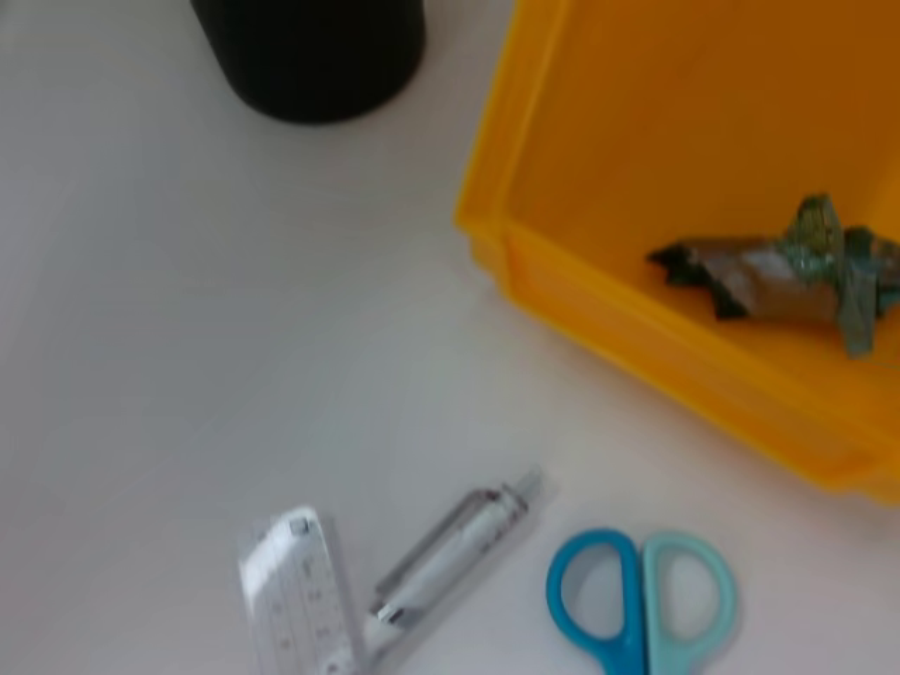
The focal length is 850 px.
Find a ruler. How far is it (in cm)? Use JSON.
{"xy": [304, 629], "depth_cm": 24.1}
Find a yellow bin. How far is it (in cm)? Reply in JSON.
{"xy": [648, 123], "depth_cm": 30.0}
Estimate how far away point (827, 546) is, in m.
0.250
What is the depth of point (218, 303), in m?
0.290
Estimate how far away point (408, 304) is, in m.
0.286
